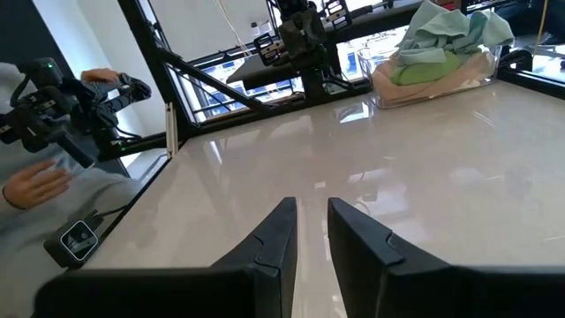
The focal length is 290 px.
camera to the point at <366, 238> distance pls
I need it in m. Just the number.
0.072
From where the camera sits, does the point at <382, 186> lie nearer than the point at <544, 59>? (Y/N)
Y
The point at <169, 18> is less than 3.9 m from camera, true? (Y/N)
Y
How far is the point at <534, 72> from me, looking through this camera? I need it in m. Just the number.
0.536
Which is the far one, the point at <366, 219> or the point at <500, 84>?
point at <500, 84>
